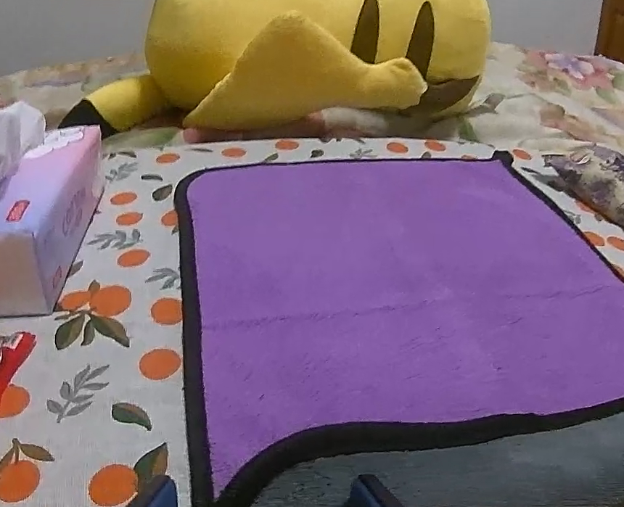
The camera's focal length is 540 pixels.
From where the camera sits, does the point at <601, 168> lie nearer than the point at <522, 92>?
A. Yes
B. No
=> A. Yes
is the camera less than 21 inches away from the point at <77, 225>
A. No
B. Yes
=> B. Yes
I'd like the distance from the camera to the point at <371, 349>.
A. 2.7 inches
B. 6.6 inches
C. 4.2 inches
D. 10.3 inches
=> D. 10.3 inches
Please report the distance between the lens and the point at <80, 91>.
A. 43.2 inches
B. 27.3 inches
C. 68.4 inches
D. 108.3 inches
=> B. 27.3 inches
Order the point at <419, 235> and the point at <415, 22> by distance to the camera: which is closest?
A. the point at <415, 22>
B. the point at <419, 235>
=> B. the point at <419, 235>
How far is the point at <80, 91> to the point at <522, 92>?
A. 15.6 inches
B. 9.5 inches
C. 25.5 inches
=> C. 25.5 inches
